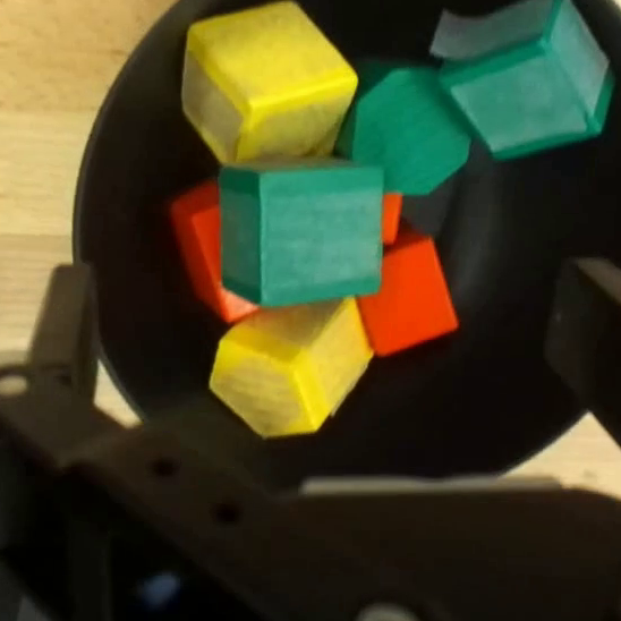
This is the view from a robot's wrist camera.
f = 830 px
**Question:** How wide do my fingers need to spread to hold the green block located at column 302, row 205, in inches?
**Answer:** The width of the green block located at column 302, row 205 is 1.8 inches.

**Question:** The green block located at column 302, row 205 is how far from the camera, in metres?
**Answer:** The green block located at column 302, row 205 is at a depth of 0.226 metres.

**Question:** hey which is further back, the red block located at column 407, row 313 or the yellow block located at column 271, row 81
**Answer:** Between the red block located at column 407, row 313 and the yellow block located at column 271, row 81, the one lying at greater depth is the red block.

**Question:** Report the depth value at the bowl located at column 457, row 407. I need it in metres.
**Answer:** The range from the camera to the bowl located at column 457, row 407 is 0.278 metres.

